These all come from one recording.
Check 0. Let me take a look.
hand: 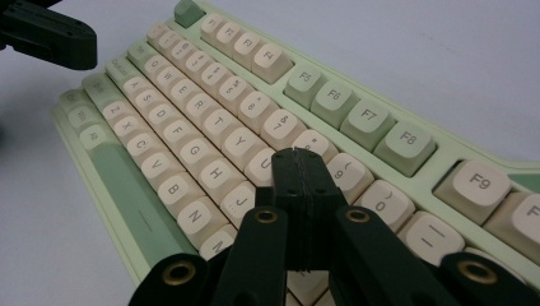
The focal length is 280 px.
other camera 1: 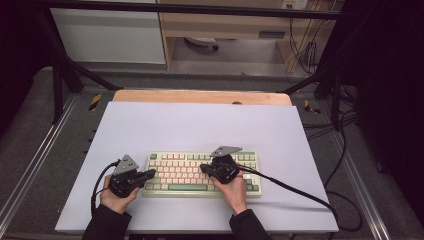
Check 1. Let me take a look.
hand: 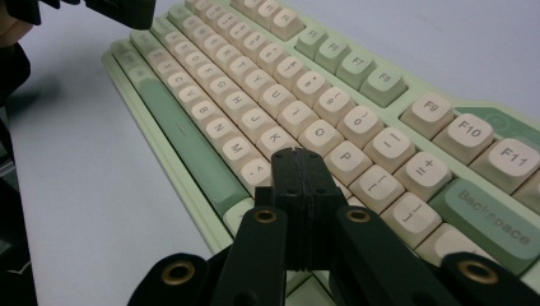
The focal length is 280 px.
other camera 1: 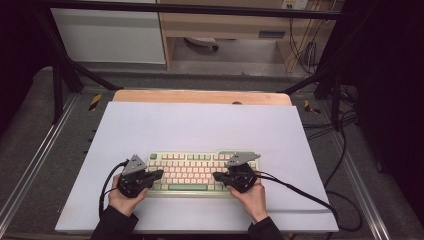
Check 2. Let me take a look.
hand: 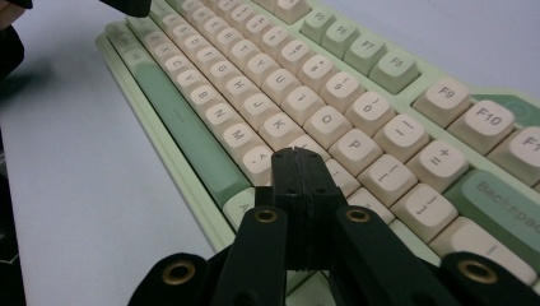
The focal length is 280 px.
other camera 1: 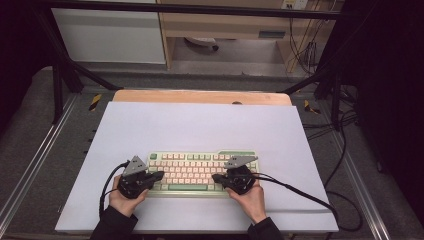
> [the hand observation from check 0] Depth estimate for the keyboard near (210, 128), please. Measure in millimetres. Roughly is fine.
144mm.
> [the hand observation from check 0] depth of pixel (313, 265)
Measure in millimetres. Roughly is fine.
75mm.
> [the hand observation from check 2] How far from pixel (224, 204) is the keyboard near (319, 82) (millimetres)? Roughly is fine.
79mm.
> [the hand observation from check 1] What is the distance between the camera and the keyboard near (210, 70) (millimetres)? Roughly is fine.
186mm.
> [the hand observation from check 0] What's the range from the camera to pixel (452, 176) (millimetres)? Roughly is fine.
101mm.
